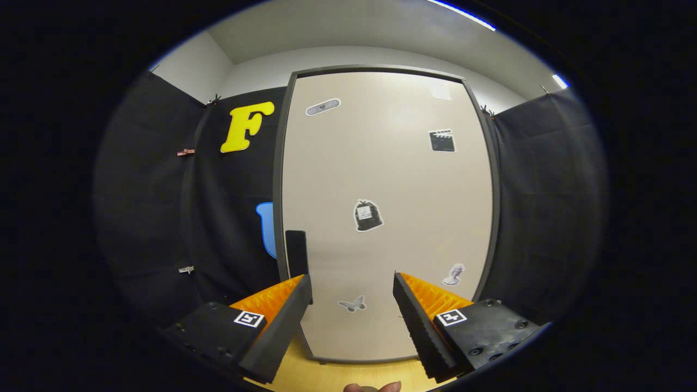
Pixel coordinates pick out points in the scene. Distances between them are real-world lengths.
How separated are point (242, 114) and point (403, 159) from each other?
98.6 cm

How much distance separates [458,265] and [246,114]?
1.148m

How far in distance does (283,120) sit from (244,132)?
0.701 m

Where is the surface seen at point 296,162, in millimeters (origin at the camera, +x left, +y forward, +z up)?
(90, 271, 75)

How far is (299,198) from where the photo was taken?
27.0 cm

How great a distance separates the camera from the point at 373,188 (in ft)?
0.859

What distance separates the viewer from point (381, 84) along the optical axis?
0.258m

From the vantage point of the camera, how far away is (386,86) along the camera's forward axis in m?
0.258

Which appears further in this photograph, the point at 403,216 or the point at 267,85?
the point at 267,85

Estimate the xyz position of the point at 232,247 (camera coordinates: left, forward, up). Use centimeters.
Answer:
(57.6, 69.0, -24.6)

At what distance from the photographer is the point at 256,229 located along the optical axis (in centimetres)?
73.4

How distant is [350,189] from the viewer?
265mm

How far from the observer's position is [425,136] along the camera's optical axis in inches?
9.97

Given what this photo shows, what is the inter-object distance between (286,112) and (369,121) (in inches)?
6.09

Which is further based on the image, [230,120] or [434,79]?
[230,120]

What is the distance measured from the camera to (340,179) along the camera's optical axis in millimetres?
266

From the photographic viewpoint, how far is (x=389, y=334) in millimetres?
270

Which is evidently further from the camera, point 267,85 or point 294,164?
point 267,85

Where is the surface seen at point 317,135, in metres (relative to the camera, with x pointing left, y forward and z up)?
(0.057, 0.268, 0.126)

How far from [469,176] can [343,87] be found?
286 millimetres

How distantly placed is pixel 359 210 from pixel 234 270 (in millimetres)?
806
